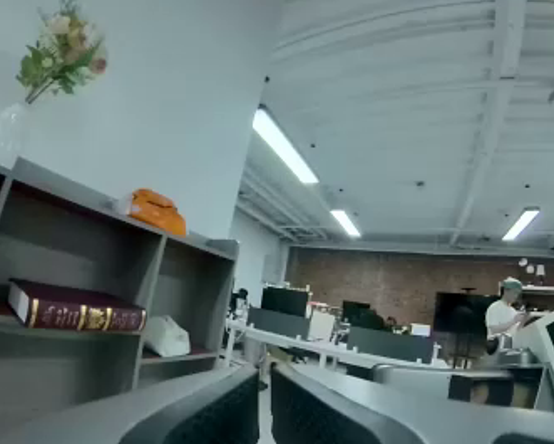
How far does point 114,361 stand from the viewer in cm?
47.1

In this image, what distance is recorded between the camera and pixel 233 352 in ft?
11.470

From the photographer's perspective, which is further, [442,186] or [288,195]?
[288,195]

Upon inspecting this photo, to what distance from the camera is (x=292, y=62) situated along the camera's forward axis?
1.890 meters

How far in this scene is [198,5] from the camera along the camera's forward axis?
0.774 m

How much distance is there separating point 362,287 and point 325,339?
8.101 ft

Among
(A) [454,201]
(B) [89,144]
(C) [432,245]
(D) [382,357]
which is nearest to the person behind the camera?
(B) [89,144]

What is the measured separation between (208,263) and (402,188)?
3.297 metres

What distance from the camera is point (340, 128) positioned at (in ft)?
8.358

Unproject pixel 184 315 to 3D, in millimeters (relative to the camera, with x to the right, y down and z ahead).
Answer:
(-281, 287, 714)

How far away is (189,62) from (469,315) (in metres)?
4.872

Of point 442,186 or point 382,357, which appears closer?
point 382,357

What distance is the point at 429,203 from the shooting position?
3.553 m

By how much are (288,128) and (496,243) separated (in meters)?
4.377

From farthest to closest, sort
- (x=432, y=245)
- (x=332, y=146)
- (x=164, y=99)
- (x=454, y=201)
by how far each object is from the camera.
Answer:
(x=432, y=245), (x=454, y=201), (x=332, y=146), (x=164, y=99)

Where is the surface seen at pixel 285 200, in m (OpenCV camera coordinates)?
(0.139, -0.362, 4.168)

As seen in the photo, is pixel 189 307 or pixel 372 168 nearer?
pixel 189 307

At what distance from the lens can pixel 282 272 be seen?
16.296 feet

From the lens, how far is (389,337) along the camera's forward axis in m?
2.138

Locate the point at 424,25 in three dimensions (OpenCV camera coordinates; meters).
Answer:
(1.003, -1.337, 1.353)

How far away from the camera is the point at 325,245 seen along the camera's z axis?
4.970 m

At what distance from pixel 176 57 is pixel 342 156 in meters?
2.561

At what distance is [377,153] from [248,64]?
218.3 cm
